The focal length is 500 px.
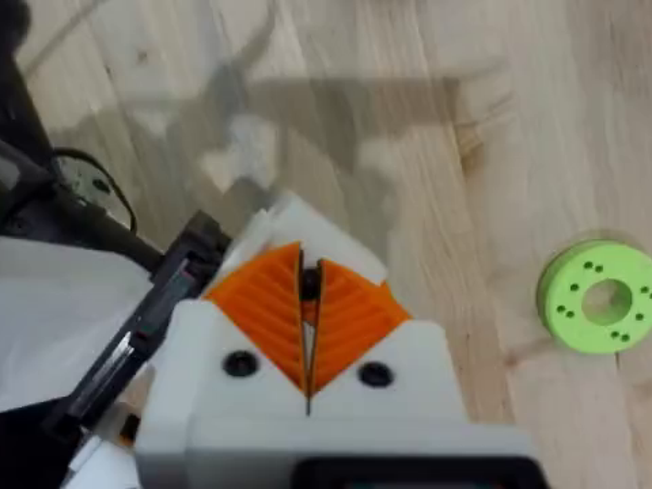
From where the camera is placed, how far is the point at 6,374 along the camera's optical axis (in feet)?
0.474

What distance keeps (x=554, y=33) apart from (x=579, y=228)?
14.5 cm

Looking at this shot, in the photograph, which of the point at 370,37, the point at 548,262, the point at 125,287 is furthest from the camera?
the point at 548,262

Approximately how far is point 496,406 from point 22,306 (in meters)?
0.391

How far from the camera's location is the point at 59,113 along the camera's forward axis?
13.73 inches

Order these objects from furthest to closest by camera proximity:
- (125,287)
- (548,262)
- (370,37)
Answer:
(548,262) > (370,37) > (125,287)

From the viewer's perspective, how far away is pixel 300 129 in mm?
361

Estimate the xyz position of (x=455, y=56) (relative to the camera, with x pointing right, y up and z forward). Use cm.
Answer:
(9.1, 13.3, 35.5)

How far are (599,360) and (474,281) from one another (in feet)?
0.419

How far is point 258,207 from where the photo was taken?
375 millimetres

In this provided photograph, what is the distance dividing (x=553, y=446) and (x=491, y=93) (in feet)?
0.994

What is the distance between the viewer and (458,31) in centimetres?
35.1

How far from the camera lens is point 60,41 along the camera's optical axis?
1.103 feet

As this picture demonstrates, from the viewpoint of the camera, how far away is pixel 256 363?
0.130 metres

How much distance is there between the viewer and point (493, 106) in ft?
1.199

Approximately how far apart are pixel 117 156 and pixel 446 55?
249mm

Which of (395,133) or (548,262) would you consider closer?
(395,133)

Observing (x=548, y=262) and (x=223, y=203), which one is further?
(x=548, y=262)

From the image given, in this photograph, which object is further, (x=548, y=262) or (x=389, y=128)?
(x=548, y=262)

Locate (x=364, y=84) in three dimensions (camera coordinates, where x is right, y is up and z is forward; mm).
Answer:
(27, 114, 356)

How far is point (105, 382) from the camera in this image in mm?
190

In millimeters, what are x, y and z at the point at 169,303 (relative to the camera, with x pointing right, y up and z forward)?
(-60, -22, 185)

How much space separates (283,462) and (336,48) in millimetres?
306
